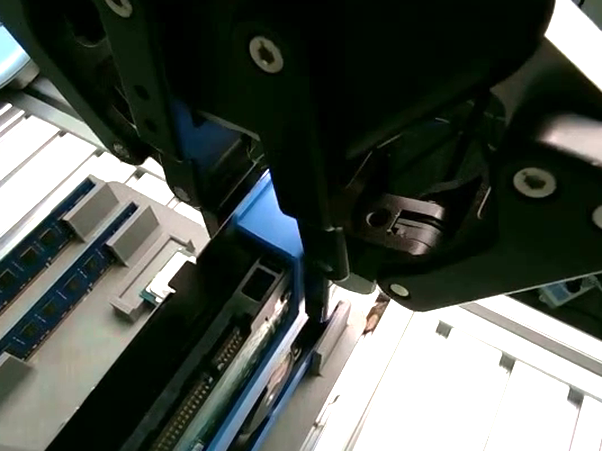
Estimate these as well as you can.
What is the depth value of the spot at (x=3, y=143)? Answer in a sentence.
That's 34.8 centimetres.

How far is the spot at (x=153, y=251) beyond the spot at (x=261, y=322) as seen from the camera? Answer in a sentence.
It's 15.4 centimetres farther away.

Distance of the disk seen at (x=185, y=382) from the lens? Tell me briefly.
About 10.5 centimetres.

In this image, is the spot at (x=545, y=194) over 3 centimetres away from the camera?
Yes.

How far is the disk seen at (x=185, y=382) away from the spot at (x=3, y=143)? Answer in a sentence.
I get 33.2 centimetres.

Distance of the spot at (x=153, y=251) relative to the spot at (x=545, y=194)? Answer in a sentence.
My estimate is 24.7 centimetres.

